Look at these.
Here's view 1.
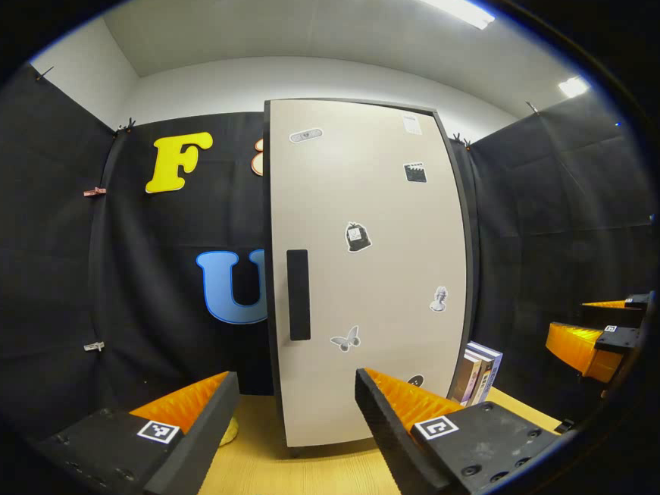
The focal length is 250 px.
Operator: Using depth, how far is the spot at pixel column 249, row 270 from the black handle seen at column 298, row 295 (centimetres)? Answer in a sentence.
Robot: The vector from the spot at pixel column 249, row 270 to the black handle seen at column 298, row 295 has a length of 49.6 centimetres.
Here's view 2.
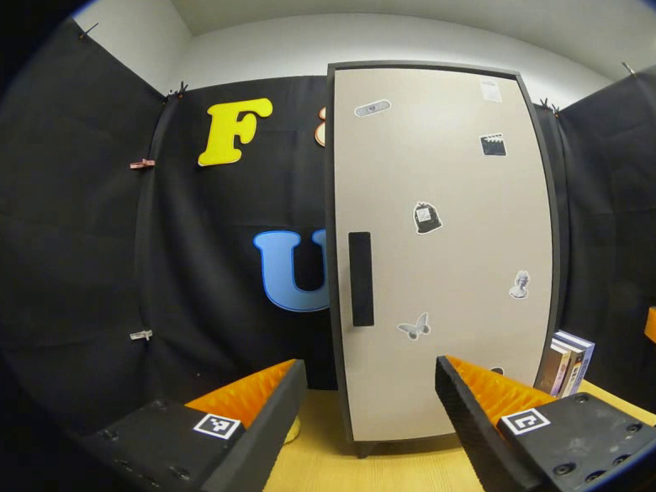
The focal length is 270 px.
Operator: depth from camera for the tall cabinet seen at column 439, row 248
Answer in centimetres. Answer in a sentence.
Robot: The depth of the tall cabinet seen at column 439, row 248 is 36.4 centimetres.
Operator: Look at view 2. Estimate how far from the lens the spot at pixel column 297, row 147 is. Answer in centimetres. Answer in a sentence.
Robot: The distance from the camera to the spot at pixel column 297, row 147 comes out to 87.9 centimetres.
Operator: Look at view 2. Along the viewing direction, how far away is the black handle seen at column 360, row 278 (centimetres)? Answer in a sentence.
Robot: Relative to the camera, the black handle seen at column 360, row 278 sits at a depth of 37.1 centimetres.
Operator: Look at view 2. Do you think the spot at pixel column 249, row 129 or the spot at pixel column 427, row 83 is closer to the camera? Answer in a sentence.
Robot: Depth-wise, of the spot at pixel column 249, row 129 and the spot at pixel column 427, row 83, the nearer is the spot at pixel column 427, row 83.
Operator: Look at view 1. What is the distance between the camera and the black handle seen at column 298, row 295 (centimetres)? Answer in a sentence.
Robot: Along the camera's viewing axis, the black handle seen at column 298, row 295 is 37.1 centimetres out.
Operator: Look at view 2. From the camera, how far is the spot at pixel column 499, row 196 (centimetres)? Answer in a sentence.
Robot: The distance from the camera to the spot at pixel column 499, row 196 comes out to 34.3 centimetres.
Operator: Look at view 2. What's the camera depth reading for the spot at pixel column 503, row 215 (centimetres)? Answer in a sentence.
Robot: Relative to the camera, the spot at pixel column 503, row 215 sits at a depth of 34.2 centimetres.
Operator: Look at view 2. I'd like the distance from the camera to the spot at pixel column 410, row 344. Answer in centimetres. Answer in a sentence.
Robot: The camera is separated from the spot at pixel column 410, row 344 by 37.6 centimetres.
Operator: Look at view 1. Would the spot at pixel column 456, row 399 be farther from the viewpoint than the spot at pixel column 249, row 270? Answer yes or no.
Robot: No.
